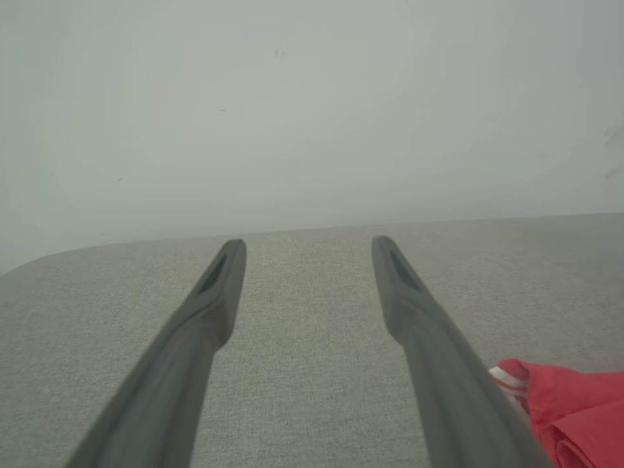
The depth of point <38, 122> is 553 millimetres.
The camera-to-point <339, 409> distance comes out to 226 millimetres.
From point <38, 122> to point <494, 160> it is 874 millimetres.
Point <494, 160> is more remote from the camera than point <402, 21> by 130 millimetres.
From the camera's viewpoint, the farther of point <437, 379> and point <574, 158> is point <574, 158>.
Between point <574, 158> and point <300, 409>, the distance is 796 millimetres.
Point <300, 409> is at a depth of 227 millimetres.
